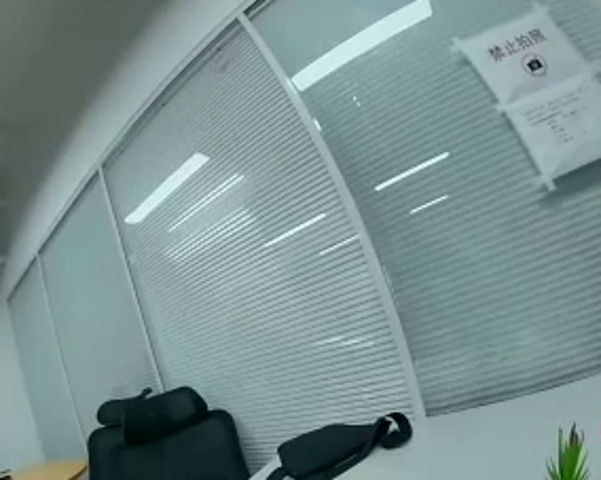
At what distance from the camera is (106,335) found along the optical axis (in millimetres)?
1500

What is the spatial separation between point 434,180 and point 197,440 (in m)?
1.165

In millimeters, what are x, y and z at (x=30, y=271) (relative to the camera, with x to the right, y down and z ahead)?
(-2192, 127, 2048)

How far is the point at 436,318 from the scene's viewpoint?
2.995ft

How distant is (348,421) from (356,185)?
0.744 meters

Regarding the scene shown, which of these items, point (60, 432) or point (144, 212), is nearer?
point (144, 212)

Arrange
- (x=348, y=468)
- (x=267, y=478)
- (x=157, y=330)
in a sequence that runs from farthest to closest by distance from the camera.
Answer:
(x=157, y=330)
(x=348, y=468)
(x=267, y=478)

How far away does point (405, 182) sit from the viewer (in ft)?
3.282

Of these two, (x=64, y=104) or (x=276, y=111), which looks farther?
(x=64, y=104)

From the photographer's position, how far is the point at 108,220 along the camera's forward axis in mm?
1564

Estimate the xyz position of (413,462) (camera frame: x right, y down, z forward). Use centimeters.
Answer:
(27.9, 45.1, 60.3)

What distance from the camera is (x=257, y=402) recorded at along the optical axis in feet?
3.547

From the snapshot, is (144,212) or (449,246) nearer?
(449,246)

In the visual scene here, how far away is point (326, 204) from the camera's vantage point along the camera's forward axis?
108.3 centimetres

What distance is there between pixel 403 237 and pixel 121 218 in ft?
4.338

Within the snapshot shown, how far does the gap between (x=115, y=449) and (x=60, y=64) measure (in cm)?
270.9

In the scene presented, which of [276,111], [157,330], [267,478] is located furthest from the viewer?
[157,330]

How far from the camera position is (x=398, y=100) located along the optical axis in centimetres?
103.1

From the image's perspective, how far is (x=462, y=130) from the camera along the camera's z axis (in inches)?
37.36

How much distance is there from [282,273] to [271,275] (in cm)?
4.1

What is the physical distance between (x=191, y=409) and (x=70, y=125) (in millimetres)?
2045

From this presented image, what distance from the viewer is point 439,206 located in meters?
0.954

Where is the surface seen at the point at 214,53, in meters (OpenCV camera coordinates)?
(-0.317, -0.828, 1.362)
